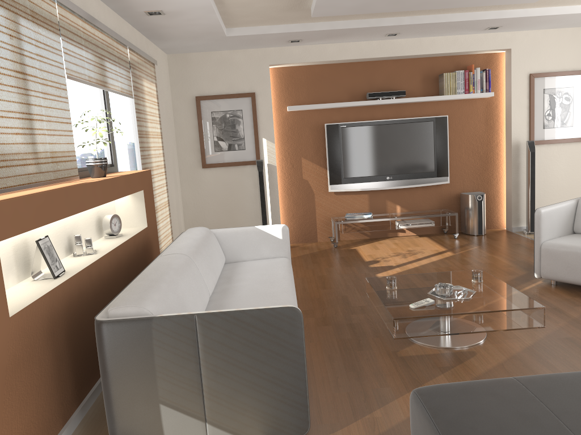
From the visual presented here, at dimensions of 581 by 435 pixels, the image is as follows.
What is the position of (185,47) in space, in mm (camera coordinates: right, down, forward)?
(-1204, -1955, 5788)

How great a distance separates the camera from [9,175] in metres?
2.28

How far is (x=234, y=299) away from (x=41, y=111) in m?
1.57

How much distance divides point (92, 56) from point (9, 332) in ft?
7.03

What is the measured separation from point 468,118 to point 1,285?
5954 mm

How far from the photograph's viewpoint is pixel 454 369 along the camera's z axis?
2895 millimetres

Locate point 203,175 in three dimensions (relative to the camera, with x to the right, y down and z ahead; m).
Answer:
(-1.09, -0.53, 6.34)

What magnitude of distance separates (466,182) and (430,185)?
480 millimetres

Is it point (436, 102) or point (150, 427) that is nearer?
point (150, 427)

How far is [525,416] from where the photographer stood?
177 centimetres

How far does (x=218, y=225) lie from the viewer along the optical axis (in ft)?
21.1

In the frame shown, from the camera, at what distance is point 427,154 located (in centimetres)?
654

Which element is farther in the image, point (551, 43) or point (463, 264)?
point (551, 43)

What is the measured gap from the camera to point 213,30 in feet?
16.5

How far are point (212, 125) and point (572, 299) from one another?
4.31 metres

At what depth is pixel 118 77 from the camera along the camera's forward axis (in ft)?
13.3

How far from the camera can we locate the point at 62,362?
8.20 feet

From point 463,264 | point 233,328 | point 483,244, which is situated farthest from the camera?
point 483,244

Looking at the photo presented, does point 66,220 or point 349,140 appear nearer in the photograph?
point 66,220

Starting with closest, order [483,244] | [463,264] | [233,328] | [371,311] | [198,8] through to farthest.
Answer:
1. [233,328]
2. [371,311]
3. [198,8]
4. [463,264]
5. [483,244]

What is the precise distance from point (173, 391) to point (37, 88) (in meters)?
1.70

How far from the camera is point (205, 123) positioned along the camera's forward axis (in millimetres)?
6235

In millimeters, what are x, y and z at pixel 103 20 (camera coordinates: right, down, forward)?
(-1421, -1503, 3825)
